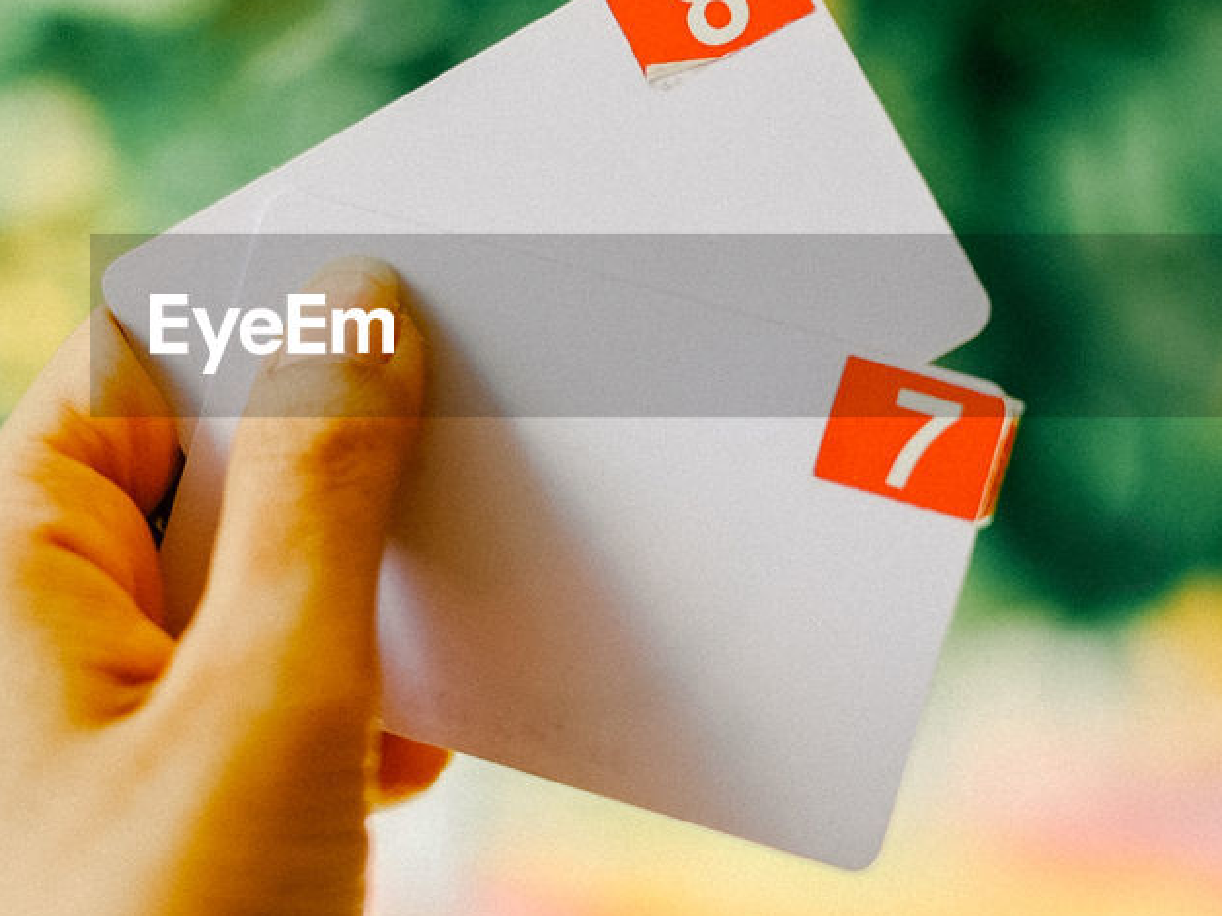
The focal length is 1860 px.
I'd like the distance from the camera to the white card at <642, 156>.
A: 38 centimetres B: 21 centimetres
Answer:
B
